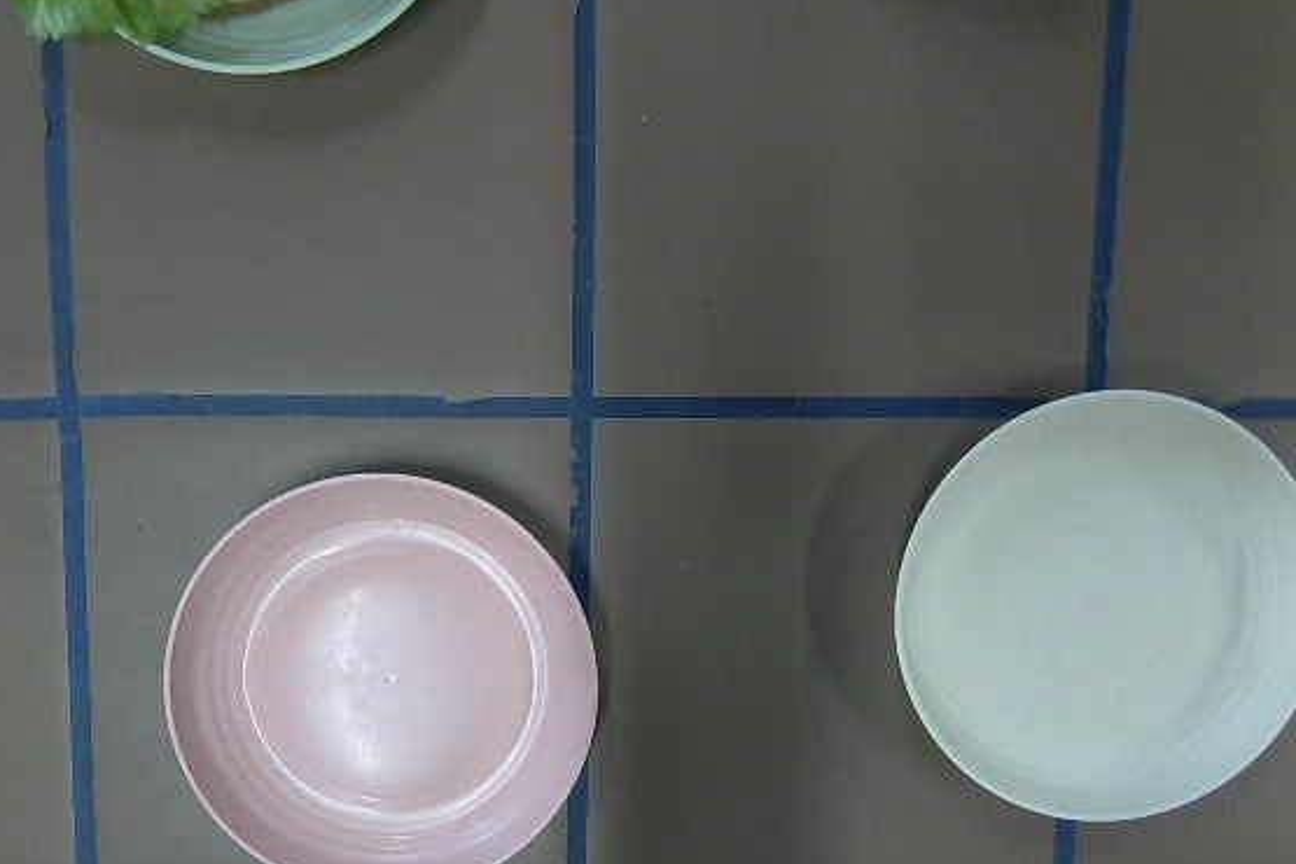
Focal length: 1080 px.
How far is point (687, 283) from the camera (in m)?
0.51
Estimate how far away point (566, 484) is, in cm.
52.1
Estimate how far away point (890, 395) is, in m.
0.52
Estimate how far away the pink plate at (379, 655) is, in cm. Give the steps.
True size ≈ 20.4 cm
Edges: (166, 685), (596, 685)
Size in the image = 596 - 166 = 430 px
Distance = focal length · true size / size in the image = 1080 · 20.4 / 430 = 51.2 cm
